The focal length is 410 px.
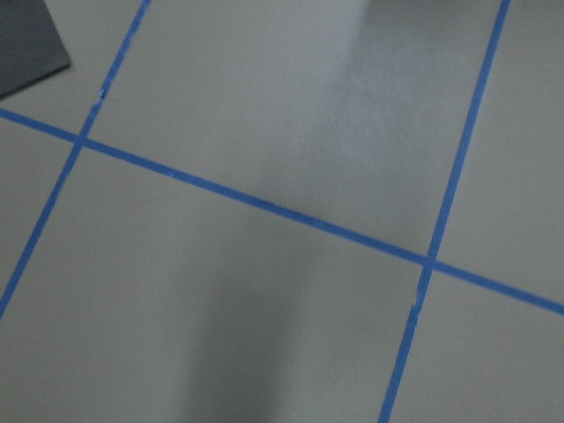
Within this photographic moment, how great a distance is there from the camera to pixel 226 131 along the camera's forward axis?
17.82 inches

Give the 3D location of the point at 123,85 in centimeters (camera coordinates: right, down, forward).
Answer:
(-18.2, -14.3, 46.6)

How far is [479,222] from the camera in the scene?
42.7 cm

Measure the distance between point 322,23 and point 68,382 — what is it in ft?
1.554

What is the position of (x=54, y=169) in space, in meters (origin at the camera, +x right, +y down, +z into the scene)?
(-0.253, -0.045, 0.450)

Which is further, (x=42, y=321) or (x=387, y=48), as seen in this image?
(x=387, y=48)

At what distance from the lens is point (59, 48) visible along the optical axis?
477 mm

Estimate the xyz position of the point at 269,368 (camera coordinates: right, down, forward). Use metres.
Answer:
(-0.014, 0.158, 0.405)

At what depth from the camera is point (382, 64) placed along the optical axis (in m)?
0.463

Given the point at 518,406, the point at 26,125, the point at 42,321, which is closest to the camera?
the point at 518,406

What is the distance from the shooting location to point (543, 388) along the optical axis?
1.297ft

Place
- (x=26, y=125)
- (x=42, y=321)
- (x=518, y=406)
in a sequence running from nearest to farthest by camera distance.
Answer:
(x=518, y=406)
(x=42, y=321)
(x=26, y=125)

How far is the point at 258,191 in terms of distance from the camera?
1.440 feet

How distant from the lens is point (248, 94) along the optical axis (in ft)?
1.510

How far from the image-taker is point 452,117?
0.448 metres

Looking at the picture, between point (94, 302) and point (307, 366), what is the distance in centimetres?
22.8

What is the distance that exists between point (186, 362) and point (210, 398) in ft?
0.138

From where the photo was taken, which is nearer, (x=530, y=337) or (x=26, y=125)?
(x=530, y=337)

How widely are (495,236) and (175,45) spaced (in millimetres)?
413

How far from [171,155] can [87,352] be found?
221mm

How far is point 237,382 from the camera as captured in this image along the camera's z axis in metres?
0.403

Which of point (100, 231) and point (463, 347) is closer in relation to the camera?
point (463, 347)

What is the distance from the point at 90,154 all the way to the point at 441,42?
1.366 feet
